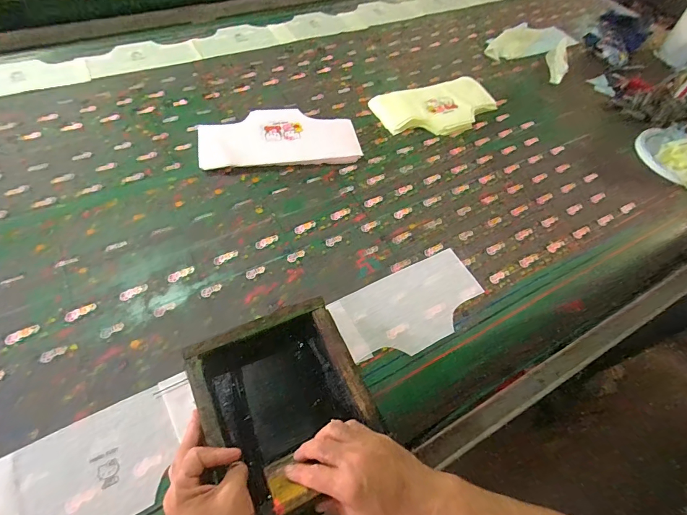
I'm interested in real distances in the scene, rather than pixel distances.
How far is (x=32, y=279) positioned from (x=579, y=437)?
1.60 meters

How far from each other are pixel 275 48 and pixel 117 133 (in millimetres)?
522

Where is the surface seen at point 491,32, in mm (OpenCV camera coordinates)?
(488, -740, 1252)

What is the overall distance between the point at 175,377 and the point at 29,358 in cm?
20.7

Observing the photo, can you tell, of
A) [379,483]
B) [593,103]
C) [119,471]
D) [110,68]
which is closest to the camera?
[379,483]

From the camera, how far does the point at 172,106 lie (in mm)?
900

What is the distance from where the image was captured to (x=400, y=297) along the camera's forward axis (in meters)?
0.65

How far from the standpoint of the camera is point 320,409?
53.4cm

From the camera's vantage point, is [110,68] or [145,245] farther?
[110,68]

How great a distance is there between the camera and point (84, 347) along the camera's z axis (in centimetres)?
55.3

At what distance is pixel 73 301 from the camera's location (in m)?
0.59

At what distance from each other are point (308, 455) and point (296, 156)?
0.60 metres

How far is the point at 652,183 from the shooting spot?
0.91m

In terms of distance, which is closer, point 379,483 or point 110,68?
point 379,483

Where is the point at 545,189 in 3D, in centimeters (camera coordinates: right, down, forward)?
(44.2, -15.0, 83.3)

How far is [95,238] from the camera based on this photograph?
664 millimetres

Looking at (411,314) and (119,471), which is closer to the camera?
(119,471)

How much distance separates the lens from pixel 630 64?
4.103 feet

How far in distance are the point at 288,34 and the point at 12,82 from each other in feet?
2.33

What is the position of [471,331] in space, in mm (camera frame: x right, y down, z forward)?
(213, 122, 630)

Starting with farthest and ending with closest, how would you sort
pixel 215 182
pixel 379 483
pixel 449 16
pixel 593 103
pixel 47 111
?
pixel 449 16, pixel 593 103, pixel 47 111, pixel 215 182, pixel 379 483

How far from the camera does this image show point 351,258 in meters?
0.69

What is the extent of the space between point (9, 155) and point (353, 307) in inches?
29.99
